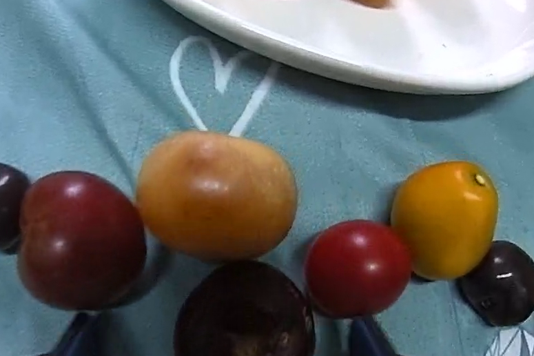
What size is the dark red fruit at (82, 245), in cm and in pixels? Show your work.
Physical span ~ 3.7 cm
Endpoints: (79, 309), (86, 172)
Span in the image = sqrt((86 - 79)**2 + (309 - 172)**2) = 137 px
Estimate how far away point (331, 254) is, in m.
0.12
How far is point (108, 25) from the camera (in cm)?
16.1
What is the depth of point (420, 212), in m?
0.12
